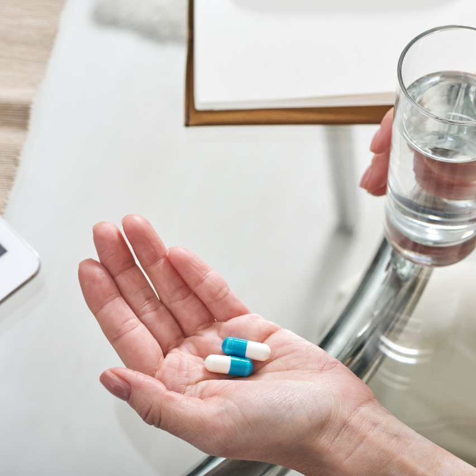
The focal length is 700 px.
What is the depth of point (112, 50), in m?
0.46
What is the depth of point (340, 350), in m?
0.36
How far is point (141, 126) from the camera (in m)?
0.43
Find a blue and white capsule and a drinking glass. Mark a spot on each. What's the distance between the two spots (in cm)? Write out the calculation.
Blue and white capsule: pixel (246, 349), depth ≈ 33.8 cm
Drinking glass: pixel (448, 141), depth ≈ 31.8 cm
Offset across the image ≈ 13.6 cm
Depth offset = 33.8 - 31.8 = 2.0 cm
Total distance = √(offset across the image² + depth offset²) = √(13.6² + 2.0²) = 13.7 cm
